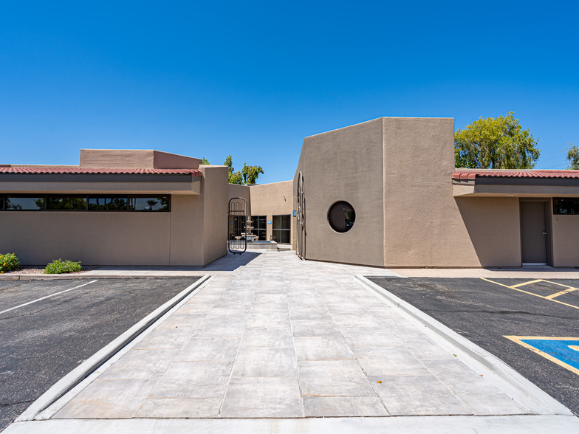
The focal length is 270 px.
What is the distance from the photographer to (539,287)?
8.75 m

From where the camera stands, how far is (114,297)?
707 centimetres

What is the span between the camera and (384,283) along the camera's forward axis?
895 centimetres

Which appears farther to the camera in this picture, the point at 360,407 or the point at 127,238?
the point at 127,238

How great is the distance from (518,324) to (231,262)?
35.9 feet

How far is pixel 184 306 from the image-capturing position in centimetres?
632

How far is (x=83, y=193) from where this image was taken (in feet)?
35.5

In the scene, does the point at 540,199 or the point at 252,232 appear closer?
the point at 540,199

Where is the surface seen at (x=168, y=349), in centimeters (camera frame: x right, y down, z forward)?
(-190, 207, 420)

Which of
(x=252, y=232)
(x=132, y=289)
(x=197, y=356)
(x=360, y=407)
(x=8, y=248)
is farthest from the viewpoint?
(x=252, y=232)

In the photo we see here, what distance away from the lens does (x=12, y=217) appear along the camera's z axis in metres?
11.2

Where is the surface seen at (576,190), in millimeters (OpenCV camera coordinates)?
(11380, -1043, 11114)

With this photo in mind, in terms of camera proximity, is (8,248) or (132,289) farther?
(8,248)

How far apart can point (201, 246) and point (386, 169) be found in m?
8.59

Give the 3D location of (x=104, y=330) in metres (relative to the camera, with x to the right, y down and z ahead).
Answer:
(-3.39, 2.07, 4.89)

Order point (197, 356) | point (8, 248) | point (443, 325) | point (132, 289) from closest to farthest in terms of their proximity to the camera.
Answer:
point (197, 356), point (443, 325), point (132, 289), point (8, 248)

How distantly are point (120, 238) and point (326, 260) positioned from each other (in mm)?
9471

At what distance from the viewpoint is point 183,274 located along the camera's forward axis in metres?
9.85

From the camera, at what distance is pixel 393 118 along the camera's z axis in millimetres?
11870

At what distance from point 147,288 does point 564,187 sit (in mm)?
15826

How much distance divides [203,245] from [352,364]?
8997 mm

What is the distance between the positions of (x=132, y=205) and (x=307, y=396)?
11109 millimetres

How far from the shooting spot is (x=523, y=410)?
296 centimetres
